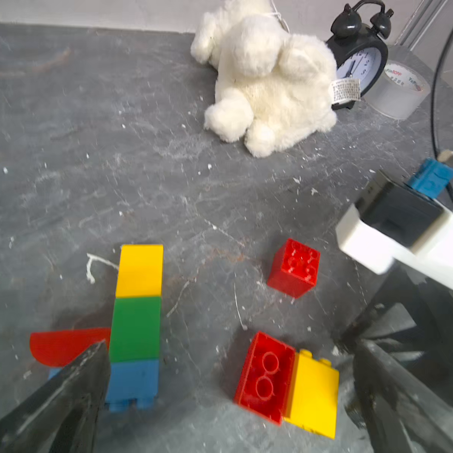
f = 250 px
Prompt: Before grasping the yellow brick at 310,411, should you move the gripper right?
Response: Yes

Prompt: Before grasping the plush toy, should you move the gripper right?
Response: Yes

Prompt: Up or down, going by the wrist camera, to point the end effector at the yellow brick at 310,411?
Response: Down

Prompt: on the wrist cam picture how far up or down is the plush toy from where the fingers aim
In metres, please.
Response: Up: 0.097 metres

